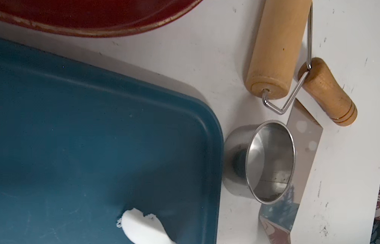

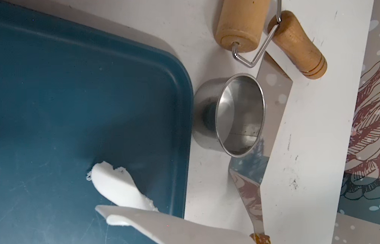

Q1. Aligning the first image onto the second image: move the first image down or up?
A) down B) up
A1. B) up

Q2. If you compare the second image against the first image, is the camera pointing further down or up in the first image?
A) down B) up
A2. B) up

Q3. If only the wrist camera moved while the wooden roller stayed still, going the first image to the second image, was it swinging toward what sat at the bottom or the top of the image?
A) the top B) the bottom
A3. B) the bottom

